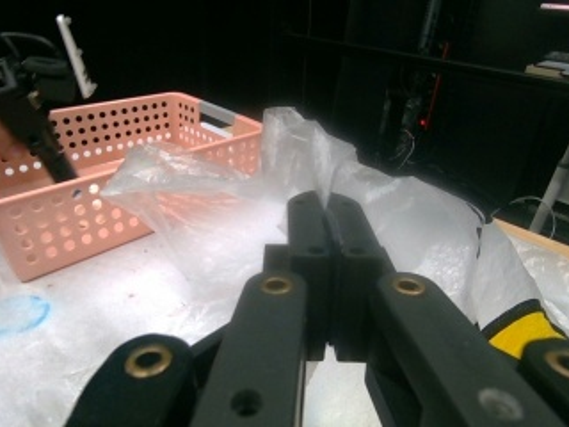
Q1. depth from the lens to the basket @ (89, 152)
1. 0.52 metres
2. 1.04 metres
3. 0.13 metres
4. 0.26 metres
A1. 1.

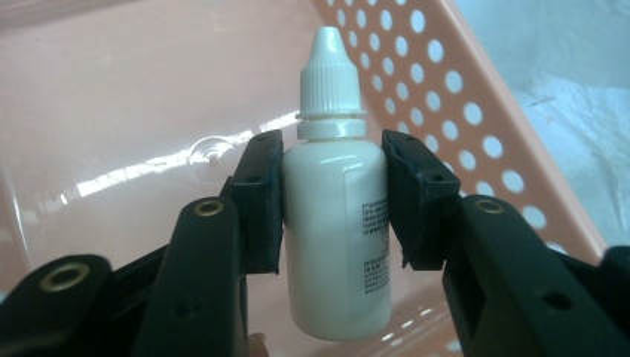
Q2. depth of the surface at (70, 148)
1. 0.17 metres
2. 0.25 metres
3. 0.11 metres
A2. 1.

